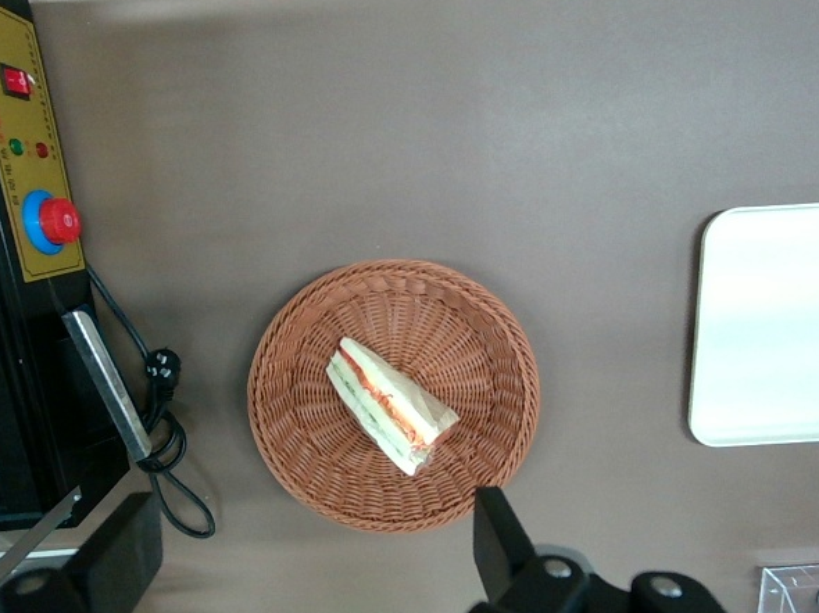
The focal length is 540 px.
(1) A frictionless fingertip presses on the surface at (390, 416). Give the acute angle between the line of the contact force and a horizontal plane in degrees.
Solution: 47
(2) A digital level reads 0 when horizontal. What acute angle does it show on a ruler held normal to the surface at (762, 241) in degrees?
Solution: 89
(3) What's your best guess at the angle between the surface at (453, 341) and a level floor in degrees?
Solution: 2
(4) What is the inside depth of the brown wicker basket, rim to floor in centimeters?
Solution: 5
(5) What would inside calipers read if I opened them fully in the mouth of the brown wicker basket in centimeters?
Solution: 28
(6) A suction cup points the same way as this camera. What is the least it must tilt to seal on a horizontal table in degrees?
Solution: 12
